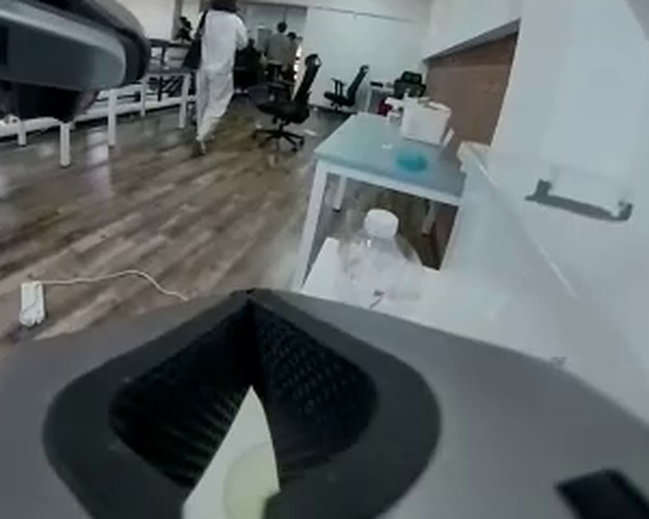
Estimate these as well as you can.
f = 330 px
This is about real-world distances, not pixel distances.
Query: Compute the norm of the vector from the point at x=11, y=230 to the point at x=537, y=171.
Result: approximately 2.31 m
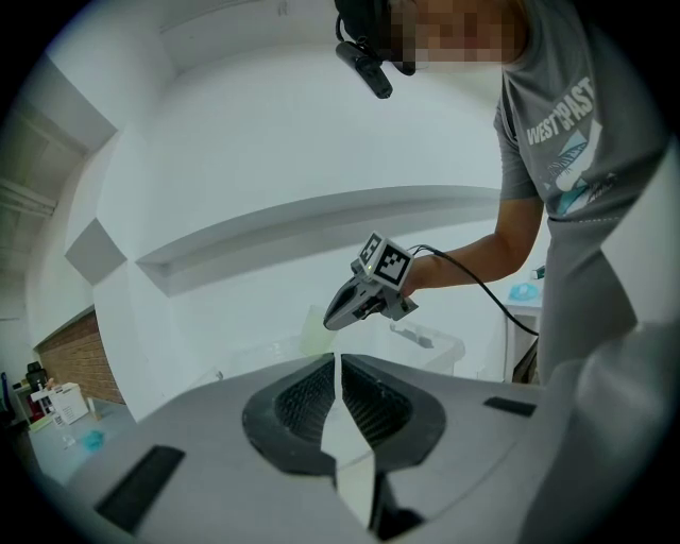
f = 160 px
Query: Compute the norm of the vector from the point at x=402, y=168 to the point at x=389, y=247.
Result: approximately 0.44 m
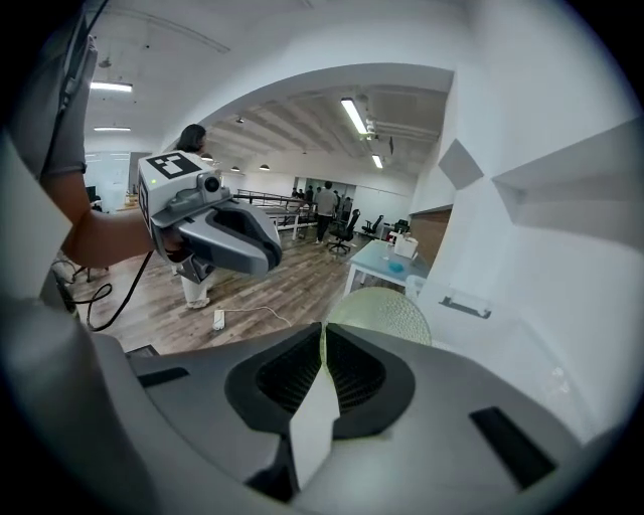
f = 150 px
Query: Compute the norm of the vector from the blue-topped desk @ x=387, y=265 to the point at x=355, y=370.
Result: approximately 1.43 m
